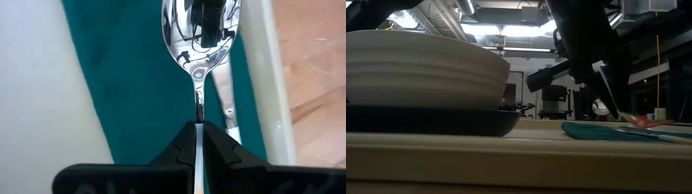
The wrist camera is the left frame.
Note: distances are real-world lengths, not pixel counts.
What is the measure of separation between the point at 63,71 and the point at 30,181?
68 mm

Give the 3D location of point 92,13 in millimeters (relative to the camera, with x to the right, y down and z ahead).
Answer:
(-53, -56, 113)

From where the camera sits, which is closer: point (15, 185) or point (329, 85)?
point (15, 185)

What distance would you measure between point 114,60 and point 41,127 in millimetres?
61

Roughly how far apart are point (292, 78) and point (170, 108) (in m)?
0.141

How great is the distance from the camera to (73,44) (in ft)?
0.362

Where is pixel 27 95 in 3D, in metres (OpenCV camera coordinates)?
(-0.087, -0.002, 0.103)

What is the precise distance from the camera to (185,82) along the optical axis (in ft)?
0.452

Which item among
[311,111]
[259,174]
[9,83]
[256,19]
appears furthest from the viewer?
[311,111]

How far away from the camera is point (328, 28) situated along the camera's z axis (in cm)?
20.8

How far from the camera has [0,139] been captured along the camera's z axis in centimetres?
9.9

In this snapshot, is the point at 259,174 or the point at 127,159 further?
the point at 127,159

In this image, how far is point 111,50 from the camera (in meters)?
0.118

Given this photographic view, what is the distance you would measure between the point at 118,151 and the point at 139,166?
9.3 cm

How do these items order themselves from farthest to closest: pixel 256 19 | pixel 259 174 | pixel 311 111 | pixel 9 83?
pixel 311 111
pixel 256 19
pixel 9 83
pixel 259 174

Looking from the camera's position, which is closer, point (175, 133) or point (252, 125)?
point (175, 133)

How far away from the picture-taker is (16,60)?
101 mm

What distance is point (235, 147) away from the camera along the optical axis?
7.0 cm

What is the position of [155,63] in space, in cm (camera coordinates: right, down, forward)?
(-1.4, -2.6, 12.9)

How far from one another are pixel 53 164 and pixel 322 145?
271 millimetres

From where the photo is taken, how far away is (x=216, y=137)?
7.9cm

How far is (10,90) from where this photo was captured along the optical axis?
10.0 cm

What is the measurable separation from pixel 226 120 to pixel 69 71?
123 millimetres
